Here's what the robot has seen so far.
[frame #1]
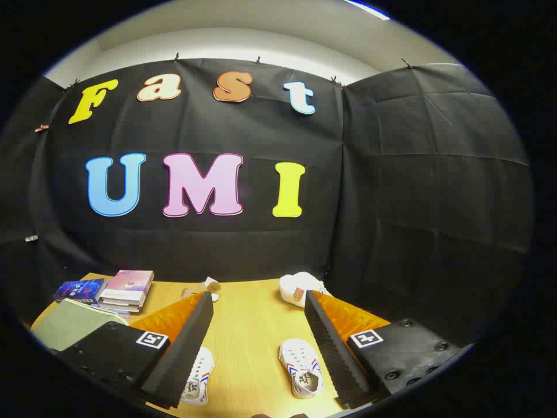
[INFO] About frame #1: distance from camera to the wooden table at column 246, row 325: 47.2 centimeters
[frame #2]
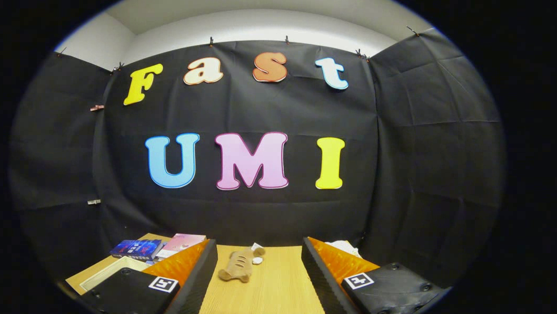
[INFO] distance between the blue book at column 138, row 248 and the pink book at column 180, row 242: 23.7 centimeters
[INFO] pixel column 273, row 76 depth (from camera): 94.5 centimeters
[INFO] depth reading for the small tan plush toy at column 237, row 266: 48.8 centimeters
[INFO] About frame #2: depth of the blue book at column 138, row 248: 47.2 centimeters
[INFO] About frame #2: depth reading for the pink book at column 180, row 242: 57.0 centimeters
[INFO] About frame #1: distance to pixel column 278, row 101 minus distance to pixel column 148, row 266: 21.4 centimeters
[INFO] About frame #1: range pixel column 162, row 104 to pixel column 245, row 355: 120.7 centimeters
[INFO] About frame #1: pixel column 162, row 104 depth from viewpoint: 69.0 centimeters
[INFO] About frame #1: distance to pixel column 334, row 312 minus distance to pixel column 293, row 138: -86.5 centimeters
